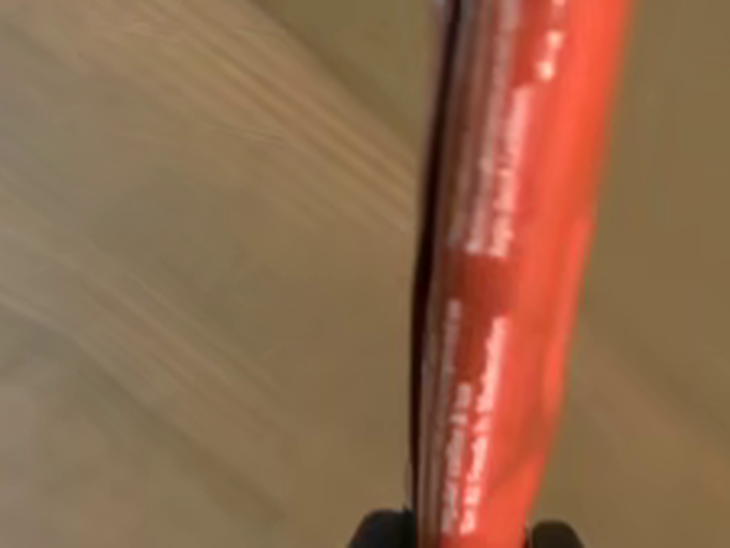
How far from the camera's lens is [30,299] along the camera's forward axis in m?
0.347

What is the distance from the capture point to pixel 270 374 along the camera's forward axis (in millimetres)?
396

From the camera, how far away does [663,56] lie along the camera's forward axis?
1.190 feet

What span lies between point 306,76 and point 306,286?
85 mm

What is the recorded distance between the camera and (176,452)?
14.59 inches

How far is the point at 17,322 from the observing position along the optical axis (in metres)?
0.343

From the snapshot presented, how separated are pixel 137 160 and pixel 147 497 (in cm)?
11.4

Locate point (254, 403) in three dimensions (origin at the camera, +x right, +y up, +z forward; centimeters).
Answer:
(-3.8, -4.6, 39.1)

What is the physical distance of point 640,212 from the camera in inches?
17.18

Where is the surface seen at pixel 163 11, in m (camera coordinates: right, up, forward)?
(-0.072, 0.096, 0.386)

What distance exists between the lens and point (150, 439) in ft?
1.199

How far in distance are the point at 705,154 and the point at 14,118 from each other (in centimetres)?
24.8

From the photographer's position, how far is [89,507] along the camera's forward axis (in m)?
0.351

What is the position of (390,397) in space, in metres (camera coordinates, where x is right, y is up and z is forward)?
(0.012, -0.049, 0.427)

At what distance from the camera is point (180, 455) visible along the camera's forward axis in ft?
1.218

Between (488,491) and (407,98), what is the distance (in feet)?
1.247

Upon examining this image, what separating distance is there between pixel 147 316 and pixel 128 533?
7.0 centimetres
